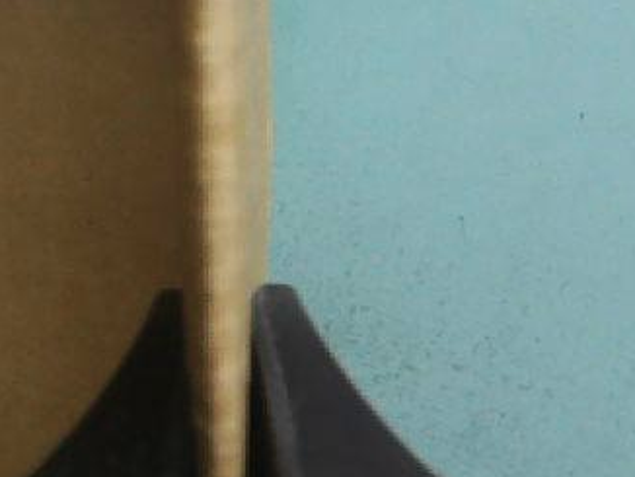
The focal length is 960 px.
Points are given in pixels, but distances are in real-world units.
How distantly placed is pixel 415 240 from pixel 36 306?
11.97 inches

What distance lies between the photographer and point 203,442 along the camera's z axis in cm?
8.6

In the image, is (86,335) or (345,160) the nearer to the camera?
(86,335)

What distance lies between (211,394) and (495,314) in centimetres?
37.8

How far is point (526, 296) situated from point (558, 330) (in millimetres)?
19

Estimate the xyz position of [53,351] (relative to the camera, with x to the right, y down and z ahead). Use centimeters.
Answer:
(-4.9, 2.1, 18.0)

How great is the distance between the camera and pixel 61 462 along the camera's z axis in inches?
3.21

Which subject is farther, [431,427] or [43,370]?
[431,427]

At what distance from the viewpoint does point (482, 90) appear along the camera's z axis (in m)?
0.500

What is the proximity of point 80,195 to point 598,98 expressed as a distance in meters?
0.389

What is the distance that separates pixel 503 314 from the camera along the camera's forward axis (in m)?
0.458

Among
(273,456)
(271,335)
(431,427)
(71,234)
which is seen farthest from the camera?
(431,427)

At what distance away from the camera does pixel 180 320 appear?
0.109 meters

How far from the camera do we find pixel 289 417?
90 millimetres

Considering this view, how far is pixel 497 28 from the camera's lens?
515mm

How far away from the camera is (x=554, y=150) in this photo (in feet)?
1.616

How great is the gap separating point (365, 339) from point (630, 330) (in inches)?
4.72

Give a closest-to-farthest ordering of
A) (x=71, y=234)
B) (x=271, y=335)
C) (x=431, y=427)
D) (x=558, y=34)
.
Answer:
(x=271, y=335) < (x=71, y=234) < (x=431, y=427) < (x=558, y=34)

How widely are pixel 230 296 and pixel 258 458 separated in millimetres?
15

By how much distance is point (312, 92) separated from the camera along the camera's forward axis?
48.6cm

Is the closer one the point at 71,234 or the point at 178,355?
the point at 178,355

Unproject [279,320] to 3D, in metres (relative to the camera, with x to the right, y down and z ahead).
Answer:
(-0.004, 0.009, 0.110)

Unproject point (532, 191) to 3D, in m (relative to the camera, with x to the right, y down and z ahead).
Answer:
(0.103, -0.024, 0.482)
